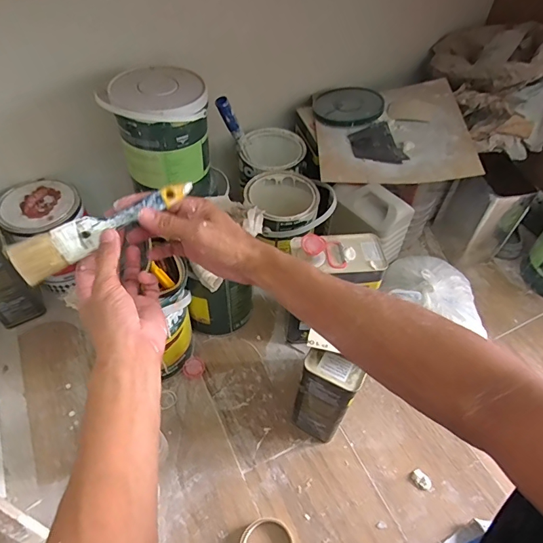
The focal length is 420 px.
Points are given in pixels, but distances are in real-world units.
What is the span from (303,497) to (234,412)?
7.66 inches

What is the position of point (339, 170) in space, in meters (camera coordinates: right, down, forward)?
(0.147, -0.217, 0.898)

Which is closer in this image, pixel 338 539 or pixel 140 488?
pixel 140 488

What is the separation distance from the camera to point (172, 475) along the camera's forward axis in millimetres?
727

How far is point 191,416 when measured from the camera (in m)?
0.795

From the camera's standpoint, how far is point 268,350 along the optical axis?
35.23 inches

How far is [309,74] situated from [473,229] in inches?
32.20

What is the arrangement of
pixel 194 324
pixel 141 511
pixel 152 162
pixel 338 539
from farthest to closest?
pixel 194 324, pixel 152 162, pixel 338 539, pixel 141 511

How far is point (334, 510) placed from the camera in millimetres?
707

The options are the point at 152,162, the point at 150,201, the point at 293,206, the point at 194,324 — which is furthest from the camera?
the point at 293,206

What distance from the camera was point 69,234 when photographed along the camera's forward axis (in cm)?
41.0

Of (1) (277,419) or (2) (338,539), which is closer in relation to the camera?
(2) (338,539)

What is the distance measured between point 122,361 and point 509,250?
1048 millimetres

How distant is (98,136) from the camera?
0.999 meters

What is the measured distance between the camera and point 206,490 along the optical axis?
28.31 inches

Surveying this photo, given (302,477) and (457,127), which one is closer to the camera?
(302,477)

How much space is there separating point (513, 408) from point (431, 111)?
0.855m

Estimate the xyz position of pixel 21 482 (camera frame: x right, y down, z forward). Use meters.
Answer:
(-0.432, 0.364, 0.719)

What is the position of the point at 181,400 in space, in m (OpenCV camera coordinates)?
(-0.175, 0.251, 0.810)

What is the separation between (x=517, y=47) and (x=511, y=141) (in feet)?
1.098

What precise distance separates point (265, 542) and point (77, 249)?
0.558 metres

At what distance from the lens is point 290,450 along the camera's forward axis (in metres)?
0.767

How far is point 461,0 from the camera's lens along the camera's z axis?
1087 mm
